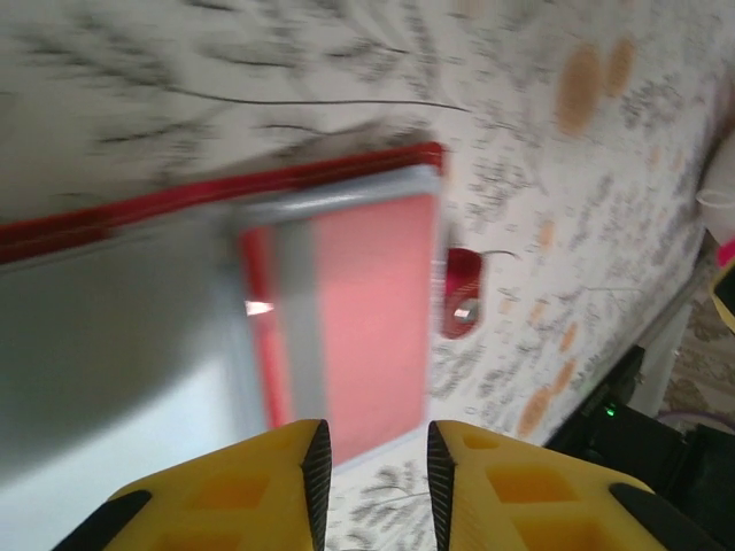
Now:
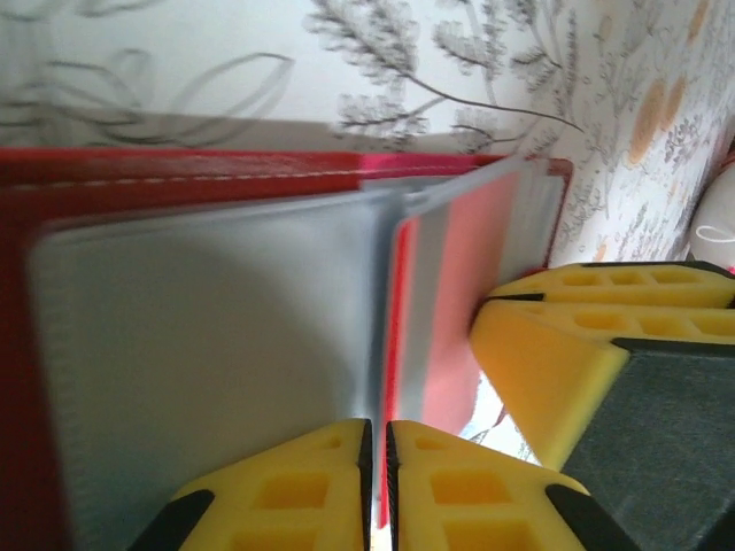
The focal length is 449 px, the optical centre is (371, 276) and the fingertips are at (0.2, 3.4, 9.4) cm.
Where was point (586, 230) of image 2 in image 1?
[512, 208]
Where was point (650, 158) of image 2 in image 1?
[600, 128]
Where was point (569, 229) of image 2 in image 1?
[480, 209]
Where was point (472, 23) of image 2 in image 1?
[250, 29]
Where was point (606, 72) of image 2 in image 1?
[487, 49]
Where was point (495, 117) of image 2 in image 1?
[318, 112]
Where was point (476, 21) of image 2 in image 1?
[256, 26]
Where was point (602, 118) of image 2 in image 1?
[497, 95]
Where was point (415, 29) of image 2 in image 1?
[171, 45]
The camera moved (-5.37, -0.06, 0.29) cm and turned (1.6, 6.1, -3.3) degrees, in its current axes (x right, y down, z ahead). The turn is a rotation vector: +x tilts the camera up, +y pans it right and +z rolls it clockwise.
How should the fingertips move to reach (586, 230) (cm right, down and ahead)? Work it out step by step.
Same point in image 1: (512, 208)
Lens distortion: small
With the camera's turn undone = (512, 208) rotated by (-1.6, -6.1, 3.3) degrees = (464, 229)
Parallax in x = 464 - 586 = -122 px
Pixels from centre = 464 - 371 = 93 px
Depth = (focal length * move right - pixels from centre * move ahead) / parallax = (449 * (-5.37) - 93 * 0.29) / (-122) = (-2411.13 - 26.97) / (-122) = -2438.1 / (-122) = 20.0 cm
Right of the camera = (x - centre x) * depth / focal length = (586 - 371) * 20.0 / 449 = 9.6 cm
Down from the camera = (y - centre y) * depth / focal length = (230 - 276) * 20.0 / 449 = -2.0 cm
Offset = (right, down, depth) - fingertips = (9.6, -2.0, 20.0) - (0.2, 3.4, 9.4) = (9.4, -5.4, 10.6) cm
Would closing now pinch that exact spot? no
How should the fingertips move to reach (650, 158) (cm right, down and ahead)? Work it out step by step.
Same point in image 1: (600, 128)
Lens distortion: small
With the camera's turn undone = (600, 128) rotated by (-1.6, -6.1, 3.3) degrees = (548, 160)
Parallax in x = 548 - 650 = -102 px
Pixels from centre = 548 - 371 = 177 px
Depth = (focal length * move right - pixels from centre * move ahead) / parallax = (449 * (-5.37) - 177 * 0.29) / (-102) = (-2411.13 - 51.33) / (-102) = -2462.46 / (-102) = 24.1 cm
Right of the camera ≈ 15.2 cm
Down from the camera ≈ -6.4 cm
Offset = (right, down, depth) - fingertips = (15.2, -6.4, 24.1) - (0.2, 3.4, 9.4) = (15.0, -9.8, 14.7) cm
Would closing now pinch that exact spot? no
